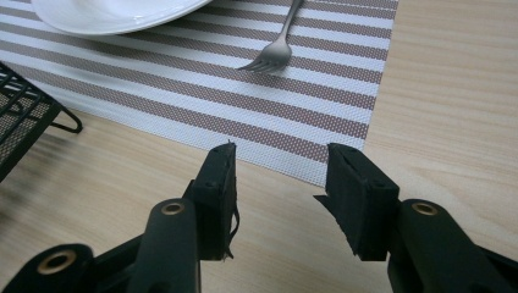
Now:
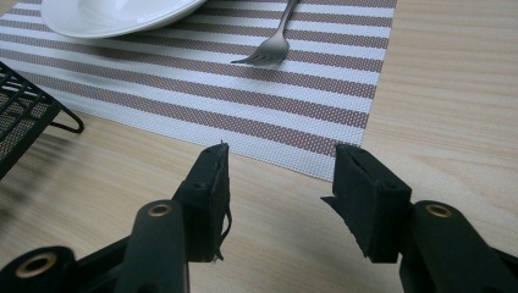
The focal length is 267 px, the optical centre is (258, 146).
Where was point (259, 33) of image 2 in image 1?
[261, 37]
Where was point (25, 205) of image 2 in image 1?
[23, 207]
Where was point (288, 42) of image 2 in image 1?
[291, 48]
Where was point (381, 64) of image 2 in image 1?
[381, 75]
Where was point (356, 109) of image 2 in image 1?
[356, 119]
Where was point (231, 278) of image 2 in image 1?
[238, 282]
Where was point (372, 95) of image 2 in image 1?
[371, 107]
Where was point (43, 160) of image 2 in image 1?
[40, 160]
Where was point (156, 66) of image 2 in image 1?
[157, 65]
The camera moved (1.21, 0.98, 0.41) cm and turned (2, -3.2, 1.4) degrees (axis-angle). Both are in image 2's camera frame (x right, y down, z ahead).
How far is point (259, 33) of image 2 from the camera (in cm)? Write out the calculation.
In image 1: (261, 37)
Lens distortion: small
Corrected for the turn = (261, 37) rotated by (-2, 3.2, -1.4) degrees = (273, 47)
Parallax in x = 273 − 259 = 14 px
Pixels from centre = 273 − 258 = 15 px
Depth = (focal length × move right − pixels from centre × move ahead) / parallax = (267 × 1.21 − 15 × 0.41) / 14 = (323.07 − 6.15) / 14 = 316.92 / 14 = 22.6 cm
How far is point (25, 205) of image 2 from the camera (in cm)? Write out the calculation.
In image 1: (23, 207)
Lens distortion: small
Corrected for the turn = (23, 207) rotated by (-2, 3.2, -1.4) degrees = (48, 219)
Parallax in x = 48 − 25 = 23 px
Pixels from centre = 48 − 258 = -210 px
Depth = (focal length × move right − pixels from centre × move ahead) / parallax = (267 × 1.21 − (-210) × 0.41) / 23 = (323.07 − (-86.1)) / 23 = 409.17 / 23 = 17.8 cm
